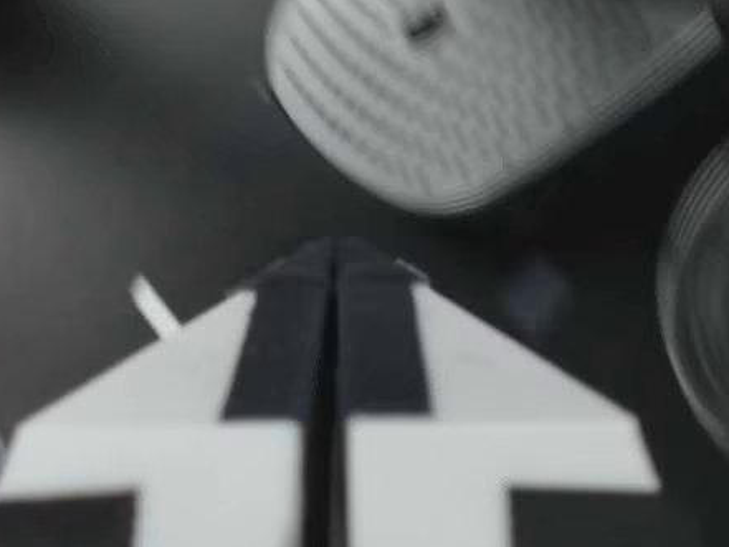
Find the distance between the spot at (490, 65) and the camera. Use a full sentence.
The photo places the spot at (490, 65) at a depth of 33.5 cm.
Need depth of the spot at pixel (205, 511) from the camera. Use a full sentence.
From the viewpoint of this photo, the spot at pixel (205, 511) is 6.2 cm away.
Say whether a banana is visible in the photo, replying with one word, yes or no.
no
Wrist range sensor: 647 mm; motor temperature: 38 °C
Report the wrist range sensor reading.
647 mm
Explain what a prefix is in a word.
A prefix is a group of letters added to the start of a word to change its meaning.
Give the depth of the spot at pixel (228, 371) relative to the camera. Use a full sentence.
Looking through the camera, the spot at pixel (228, 371) is about 8.0 cm away.
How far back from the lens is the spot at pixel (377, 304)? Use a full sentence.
By my estimate, the spot at pixel (377, 304) is 9.4 cm from the camera.
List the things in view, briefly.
gripper fingers, pale textured object with rounded corners, round clear object, thin white strip
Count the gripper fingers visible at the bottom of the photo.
two
